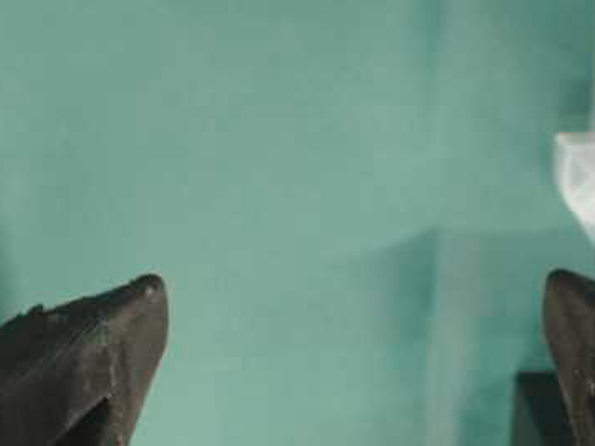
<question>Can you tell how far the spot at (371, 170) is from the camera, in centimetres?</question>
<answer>40.6 cm</answer>
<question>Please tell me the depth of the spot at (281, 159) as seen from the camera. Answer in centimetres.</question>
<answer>40.2 cm</answer>
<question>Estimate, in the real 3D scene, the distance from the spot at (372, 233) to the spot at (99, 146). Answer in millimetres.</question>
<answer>112 mm</answer>
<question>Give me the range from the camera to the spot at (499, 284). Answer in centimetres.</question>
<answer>42.9 cm</answer>
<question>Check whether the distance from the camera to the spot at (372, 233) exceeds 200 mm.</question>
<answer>Yes</answer>
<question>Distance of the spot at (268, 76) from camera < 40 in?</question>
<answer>Yes</answer>
